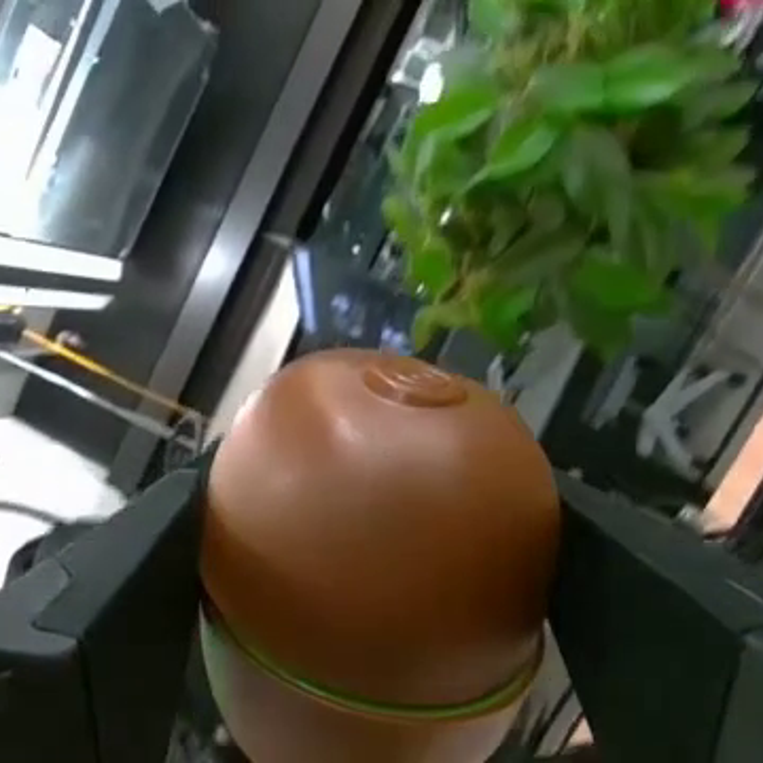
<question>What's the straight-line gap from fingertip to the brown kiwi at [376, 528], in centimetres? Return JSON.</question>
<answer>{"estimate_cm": 3}</answer>
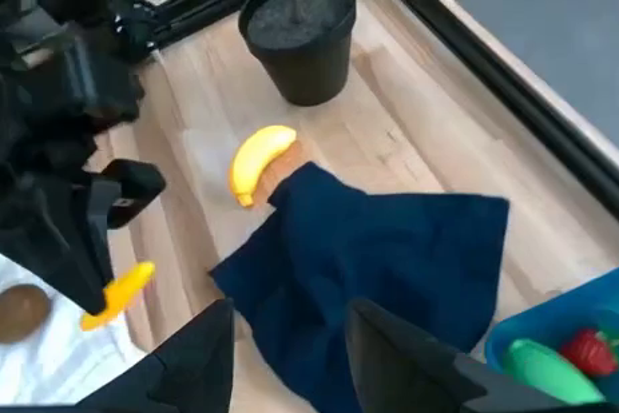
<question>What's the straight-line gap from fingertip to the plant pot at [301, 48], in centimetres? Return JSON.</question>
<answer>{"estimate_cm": 36}</answer>
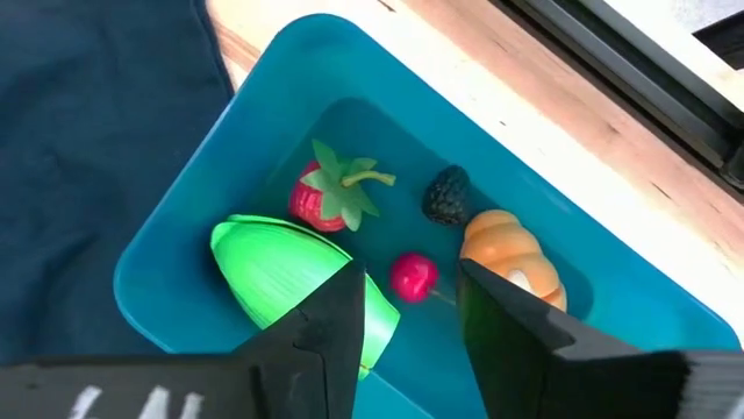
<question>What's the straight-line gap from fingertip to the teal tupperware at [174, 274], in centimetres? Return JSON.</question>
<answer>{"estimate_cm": 10}</answer>
